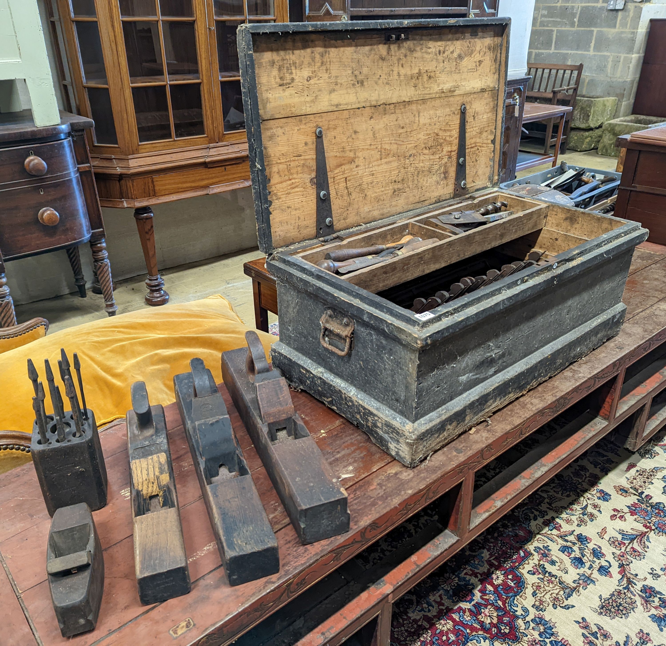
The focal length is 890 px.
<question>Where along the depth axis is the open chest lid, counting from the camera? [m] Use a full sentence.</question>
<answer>Measured from the camera, the open chest lid is 2.23 m away.</answer>
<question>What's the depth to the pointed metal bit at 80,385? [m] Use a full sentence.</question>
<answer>The estimated depth of the pointed metal bit at 80,385 from the camera is 1.85 m.</answer>
